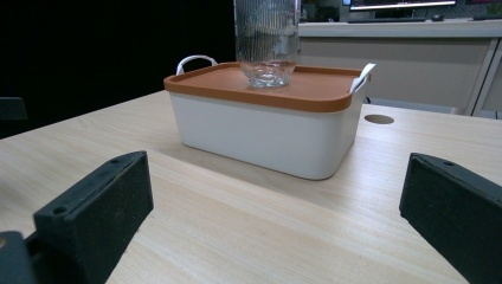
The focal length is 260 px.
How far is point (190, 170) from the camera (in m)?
0.329
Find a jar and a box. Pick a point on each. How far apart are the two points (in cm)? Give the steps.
Jar: pixel (268, 40), depth ≈ 31.1 cm
Box: pixel (266, 134), depth ≈ 29.9 cm
Gap across the image ≈ 11.4 cm
Depth gap = 31.1 - 29.9 = 1.2 cm
Total distance = √(gap across the image² + depth gap²) = √(11.4² + 1.2²) = 11.5 cm
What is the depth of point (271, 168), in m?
0.319
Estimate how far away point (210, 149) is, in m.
0.365
